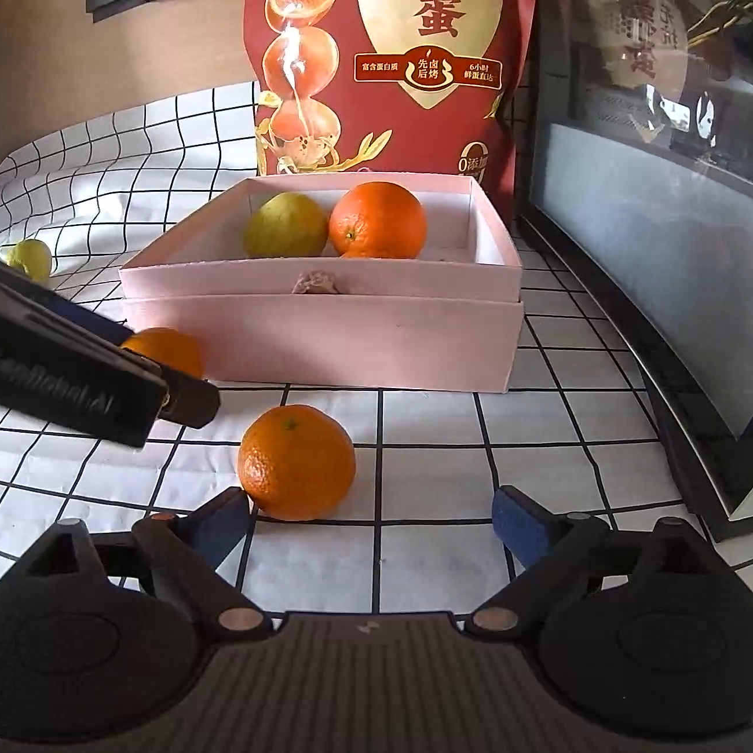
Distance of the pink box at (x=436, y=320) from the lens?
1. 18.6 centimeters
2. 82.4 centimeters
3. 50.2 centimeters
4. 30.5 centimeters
1.
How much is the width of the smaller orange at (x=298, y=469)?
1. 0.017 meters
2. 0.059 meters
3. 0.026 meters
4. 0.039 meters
4.
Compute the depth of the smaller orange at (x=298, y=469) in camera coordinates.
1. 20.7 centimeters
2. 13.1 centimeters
2.
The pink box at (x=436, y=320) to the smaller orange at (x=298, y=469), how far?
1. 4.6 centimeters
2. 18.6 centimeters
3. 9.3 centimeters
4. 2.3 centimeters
3.
